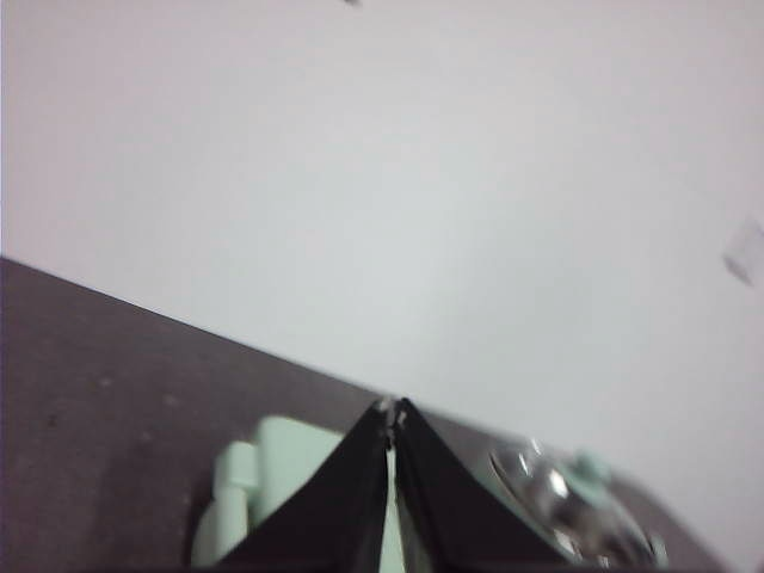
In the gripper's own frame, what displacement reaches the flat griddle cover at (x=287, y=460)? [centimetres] 7.9 left; 19.3 down; 23.1 forward
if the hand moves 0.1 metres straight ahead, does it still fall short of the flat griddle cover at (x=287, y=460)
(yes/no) Yes.
